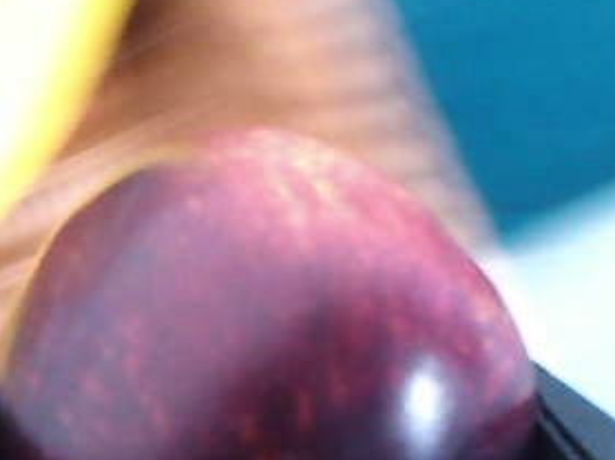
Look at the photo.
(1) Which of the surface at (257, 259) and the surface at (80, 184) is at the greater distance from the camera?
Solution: surface at (80, 184)
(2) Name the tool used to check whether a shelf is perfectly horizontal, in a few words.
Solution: A spirit level
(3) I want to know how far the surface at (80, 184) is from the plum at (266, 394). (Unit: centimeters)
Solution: 19.5
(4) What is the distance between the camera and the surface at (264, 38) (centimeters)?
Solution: 24.4
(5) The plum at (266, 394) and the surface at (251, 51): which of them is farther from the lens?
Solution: surface at (251, 51)
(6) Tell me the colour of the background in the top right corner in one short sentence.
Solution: The background in the top right corner is teal blue.
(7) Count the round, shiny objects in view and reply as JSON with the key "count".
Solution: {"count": 1}
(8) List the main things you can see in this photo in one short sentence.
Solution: There is a round, shiny dark red fruit, part of a yellow object, and a blurry brown object behind them.
